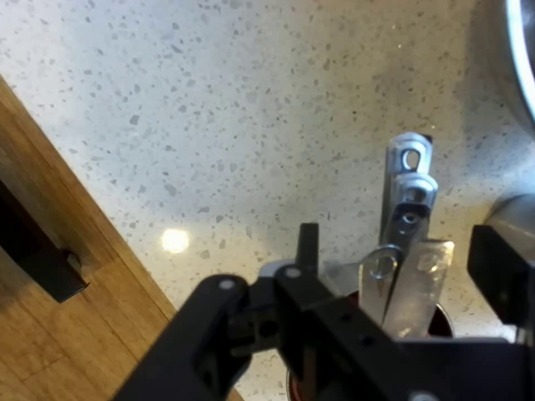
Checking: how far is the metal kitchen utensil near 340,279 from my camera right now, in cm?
23

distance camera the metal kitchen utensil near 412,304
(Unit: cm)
15

